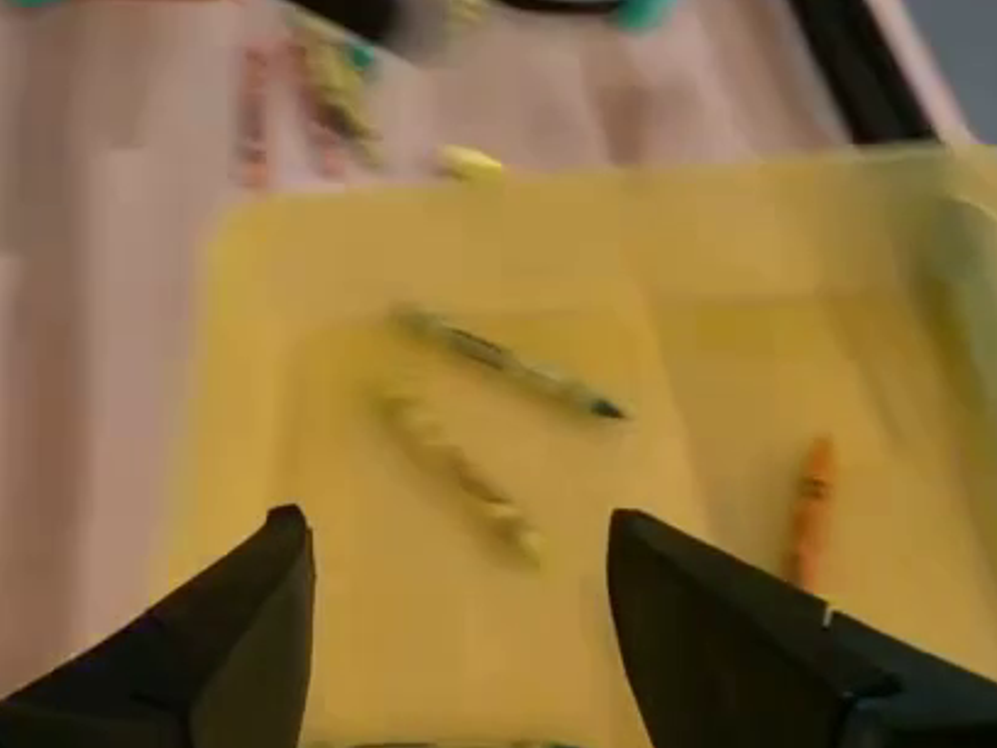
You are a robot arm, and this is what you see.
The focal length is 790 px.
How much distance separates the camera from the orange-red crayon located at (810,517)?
Roughly 259 mm.
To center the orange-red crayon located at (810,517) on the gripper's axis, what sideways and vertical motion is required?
124 mm right, 69 mm down.
